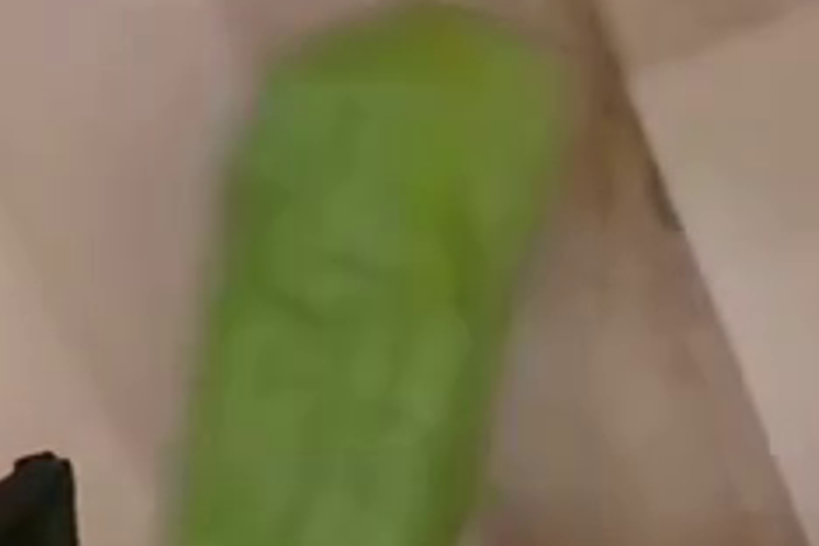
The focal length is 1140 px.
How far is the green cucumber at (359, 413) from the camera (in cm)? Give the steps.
Real size ≈ 3.7 cm
Edge pixels: (192, 370), (484, 445)
Size in the image = √((484 − 192)² + (445 − 370)²) = 301 px
Depth = focal length × real size ÷ size in the image = 1140 × 3.7 ÷ 301 = 14.0 cm
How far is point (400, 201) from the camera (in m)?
0.123
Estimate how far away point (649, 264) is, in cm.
15.1
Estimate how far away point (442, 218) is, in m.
0.123
